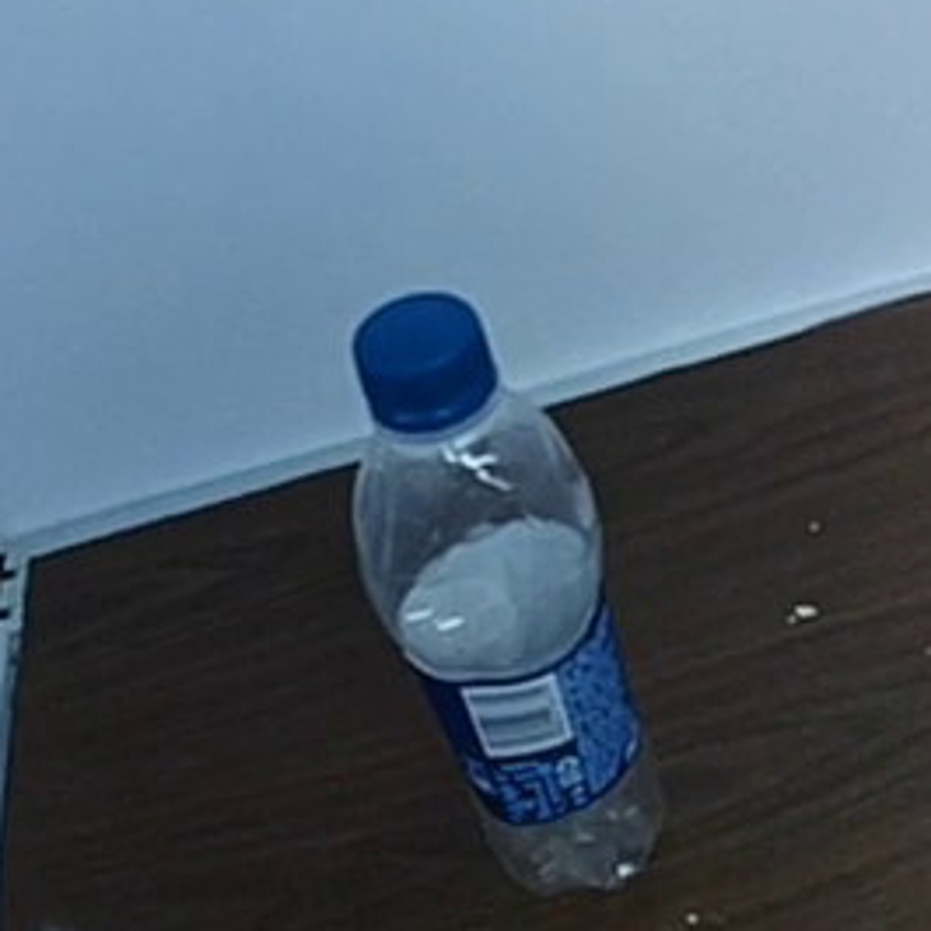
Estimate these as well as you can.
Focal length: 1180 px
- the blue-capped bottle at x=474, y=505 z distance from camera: 27.5 cm
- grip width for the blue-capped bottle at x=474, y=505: 5.7 cm
